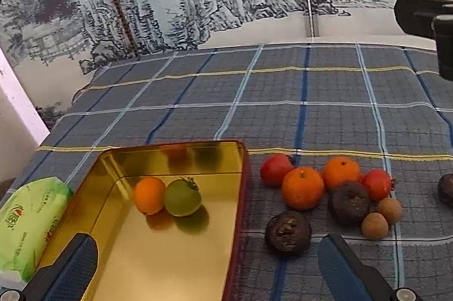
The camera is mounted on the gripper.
> Which edge of the image, right or left, should be trimmed inward to remove the green fruit seen at (182,198) while keeping the green tissue pack?
A) right B) left
A) right
> Which way in the image would the green fruit seen at (182,198) need to slide to cover the green tissue pack, left or right?
A) left B) right
A) left
